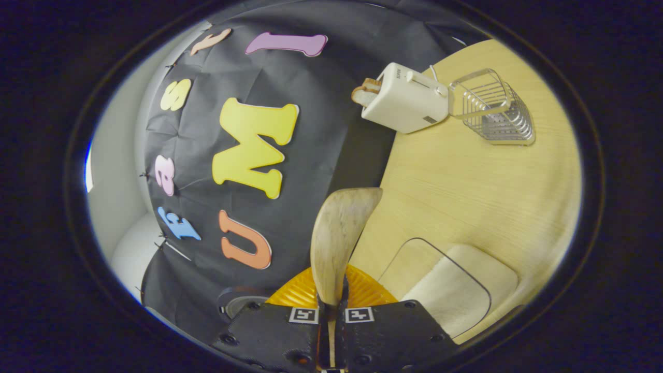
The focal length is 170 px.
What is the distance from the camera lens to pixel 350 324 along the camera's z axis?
0.058 meters

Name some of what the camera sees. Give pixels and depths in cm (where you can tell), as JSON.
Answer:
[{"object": "clear rice container", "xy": [450, 285]}, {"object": "wire chopstick holder", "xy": [492, 106]}, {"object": "wooden spoon", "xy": [339, 239], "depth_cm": 8.8}, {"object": "white toaster", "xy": [406, 98], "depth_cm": 26.2}]

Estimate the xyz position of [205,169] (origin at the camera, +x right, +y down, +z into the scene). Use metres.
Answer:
(-0.501, -0.149, 0.553)

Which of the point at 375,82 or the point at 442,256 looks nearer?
the point at 442,256

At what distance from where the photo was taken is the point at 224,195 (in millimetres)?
605

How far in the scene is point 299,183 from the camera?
0.576m

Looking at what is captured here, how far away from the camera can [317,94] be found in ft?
1.427

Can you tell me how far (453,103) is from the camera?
251 millimetres

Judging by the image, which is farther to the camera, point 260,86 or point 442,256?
point 260,86

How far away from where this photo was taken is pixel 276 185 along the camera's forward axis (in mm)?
580

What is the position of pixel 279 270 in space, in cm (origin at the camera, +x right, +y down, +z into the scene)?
(-24.1, 38.9, 76.1)

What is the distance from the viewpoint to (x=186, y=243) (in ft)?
2.399

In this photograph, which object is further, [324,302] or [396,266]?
[396,266]

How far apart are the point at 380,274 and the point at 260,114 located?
2.208 feet

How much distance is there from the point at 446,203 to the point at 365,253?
36.9 cm

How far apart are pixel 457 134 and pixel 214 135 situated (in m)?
0.749

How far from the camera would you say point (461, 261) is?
0.643 ft

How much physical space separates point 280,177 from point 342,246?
52.3 cm
